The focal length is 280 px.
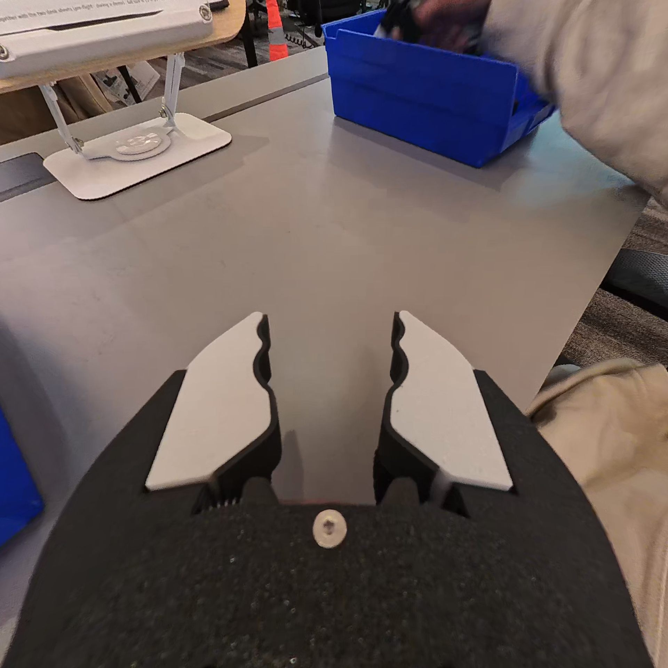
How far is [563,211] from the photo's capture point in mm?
309

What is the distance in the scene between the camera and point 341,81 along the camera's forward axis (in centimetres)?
41.6

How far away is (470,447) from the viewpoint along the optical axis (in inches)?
2.63

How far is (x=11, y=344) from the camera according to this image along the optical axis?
9.02 inches

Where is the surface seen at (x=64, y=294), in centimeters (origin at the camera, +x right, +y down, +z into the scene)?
(-24.8, -3.7, 25.8)

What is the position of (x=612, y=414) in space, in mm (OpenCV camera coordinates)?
(257, 74, 259)

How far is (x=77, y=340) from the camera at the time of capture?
0.753 feet

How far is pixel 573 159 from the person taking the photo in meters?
0.369

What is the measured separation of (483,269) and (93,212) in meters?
0.435

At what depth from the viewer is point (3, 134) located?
113.1cm

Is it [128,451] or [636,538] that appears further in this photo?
[636,538]

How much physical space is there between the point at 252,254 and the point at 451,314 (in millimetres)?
198

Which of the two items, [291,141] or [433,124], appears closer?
[433,124]

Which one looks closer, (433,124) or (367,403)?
(367,403)

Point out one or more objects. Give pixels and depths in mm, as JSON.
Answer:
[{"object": "grey table", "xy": [253, 235], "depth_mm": 299}, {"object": "orange cone", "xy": [276, 32], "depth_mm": 1408}, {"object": "white stand", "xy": [137, 151], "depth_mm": 387}, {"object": "beige sleeve", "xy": [578, 72], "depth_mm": 276}]

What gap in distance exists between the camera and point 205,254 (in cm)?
28.4

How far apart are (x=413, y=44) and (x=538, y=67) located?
13.5 cm

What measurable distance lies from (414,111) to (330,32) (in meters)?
0.173
